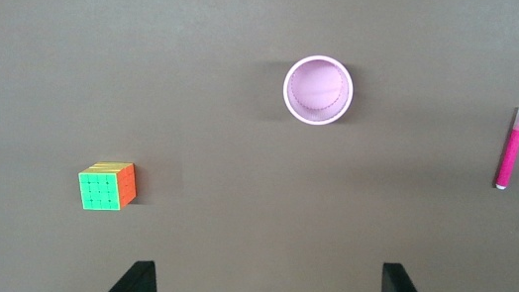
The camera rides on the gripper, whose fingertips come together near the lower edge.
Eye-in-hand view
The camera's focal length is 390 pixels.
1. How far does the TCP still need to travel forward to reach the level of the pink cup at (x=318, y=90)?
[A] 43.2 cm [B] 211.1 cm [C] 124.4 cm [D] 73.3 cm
[A] 43.2 cm
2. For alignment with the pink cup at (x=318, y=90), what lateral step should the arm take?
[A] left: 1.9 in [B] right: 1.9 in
[B] right: 1.9 in
